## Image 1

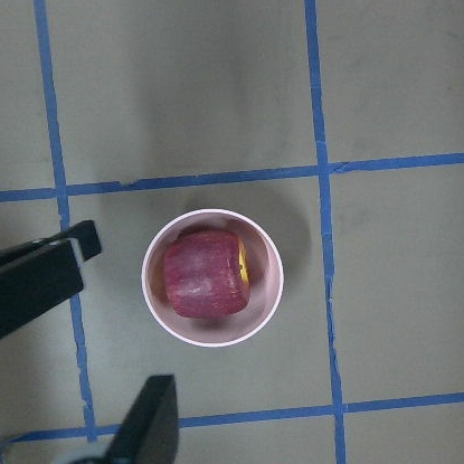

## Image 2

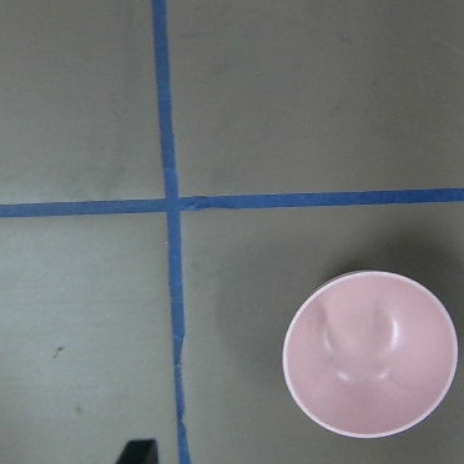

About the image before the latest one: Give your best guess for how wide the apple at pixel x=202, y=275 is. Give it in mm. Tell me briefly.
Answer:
Close to 70 mm.
